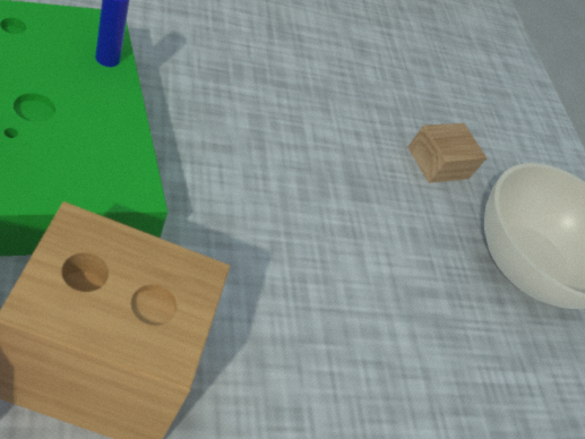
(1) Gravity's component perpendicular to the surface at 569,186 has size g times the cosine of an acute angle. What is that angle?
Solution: 80°
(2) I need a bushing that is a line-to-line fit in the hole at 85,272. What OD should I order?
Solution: 17 mm
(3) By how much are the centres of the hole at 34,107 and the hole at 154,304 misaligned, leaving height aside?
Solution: 142 mm
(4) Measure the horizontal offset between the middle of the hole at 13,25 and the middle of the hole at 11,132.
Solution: 80 mm
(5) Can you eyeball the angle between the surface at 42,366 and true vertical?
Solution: 0°
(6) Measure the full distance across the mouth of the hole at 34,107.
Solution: 20 mm
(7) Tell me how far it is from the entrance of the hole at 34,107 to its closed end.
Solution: 5 mm
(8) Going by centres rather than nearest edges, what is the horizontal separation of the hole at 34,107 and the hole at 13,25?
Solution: 62 mm
